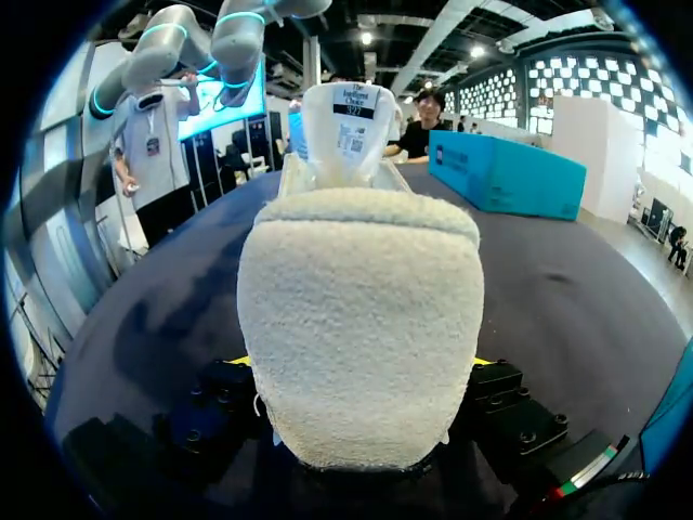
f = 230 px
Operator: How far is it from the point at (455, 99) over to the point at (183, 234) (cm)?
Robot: About 788 cm apart.
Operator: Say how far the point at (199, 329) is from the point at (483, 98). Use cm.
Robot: I'd say 772 cm.
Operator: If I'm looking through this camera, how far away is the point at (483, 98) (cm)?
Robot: 466 cm, roughly.
